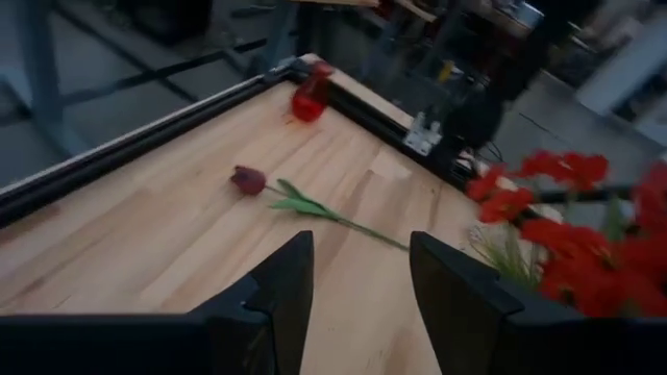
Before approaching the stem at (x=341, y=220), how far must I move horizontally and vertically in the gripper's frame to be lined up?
0.003 m left, 0.155 m down
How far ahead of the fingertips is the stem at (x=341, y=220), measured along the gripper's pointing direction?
0.356 m
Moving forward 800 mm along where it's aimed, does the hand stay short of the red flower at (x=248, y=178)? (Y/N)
N
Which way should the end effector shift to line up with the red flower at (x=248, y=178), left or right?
left
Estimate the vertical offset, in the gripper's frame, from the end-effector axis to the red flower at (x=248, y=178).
0.082 m down
